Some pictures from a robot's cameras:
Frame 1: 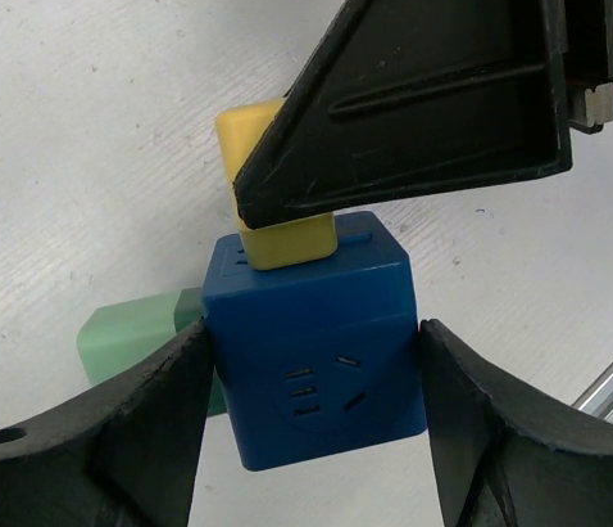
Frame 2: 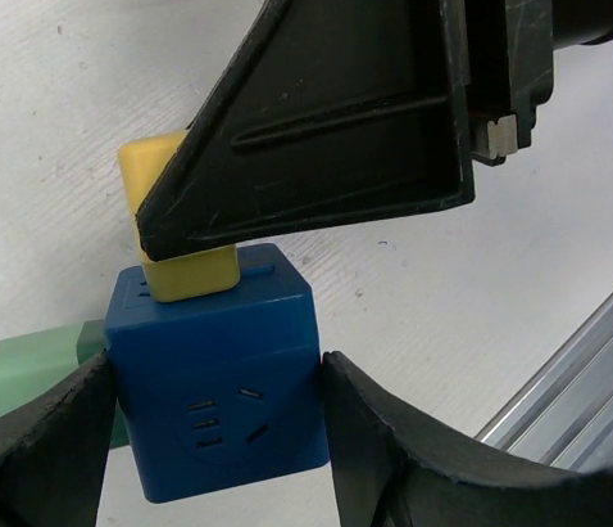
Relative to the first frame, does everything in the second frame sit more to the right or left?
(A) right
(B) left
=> B
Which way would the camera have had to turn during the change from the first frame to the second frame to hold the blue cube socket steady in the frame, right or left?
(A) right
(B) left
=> B
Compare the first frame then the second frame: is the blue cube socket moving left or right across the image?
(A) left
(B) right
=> A
